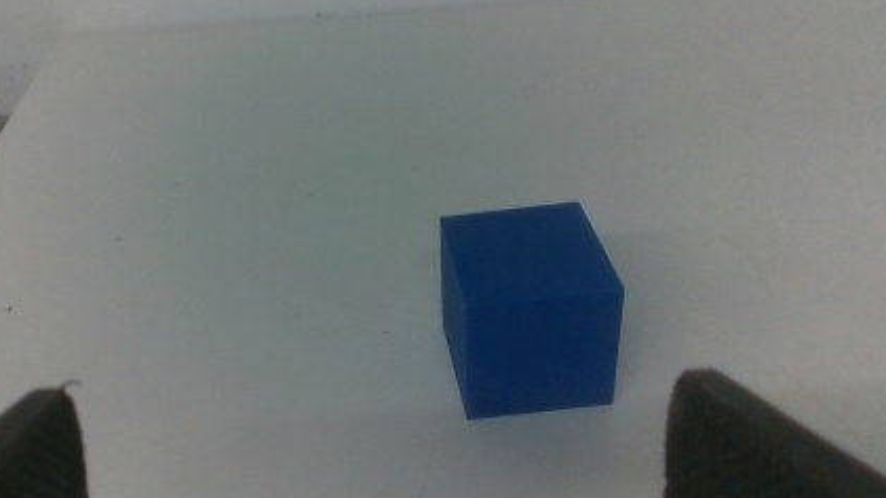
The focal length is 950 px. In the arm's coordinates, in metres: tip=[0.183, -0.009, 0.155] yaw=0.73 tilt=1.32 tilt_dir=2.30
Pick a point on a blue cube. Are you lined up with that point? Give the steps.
Blue cube: at (534, 290)
Spot straight below the gripper: below the image
Offset right in the image ≈ 0.052 m
Offset up in the image ≈ 0.144 m
Image right, in the arm's axes = (cos(yaw), sin(yaw)) = (cos(0.73), sin(0.73)) = (0.745, 0.667)
Image up, in the arm's axes = (-sin(yaw), cos(yaw)) = (-0.667, 0.745)
Move = offset right × image right + offset up × image up = 0.052 × (0.745, 0.667) + 0.144 × (-0.667, 0.745) = (-0.057, 0.142) m
New position = tip + move = (0.183, -0.009) + (-0.057, 0.142) = (0.126, 0.133) m
Distance to move = √((-0.057)² + 0.142²) = 0.153 m
Lined up (within 0.02 m)? 0.153 ≥ 0.02, so no
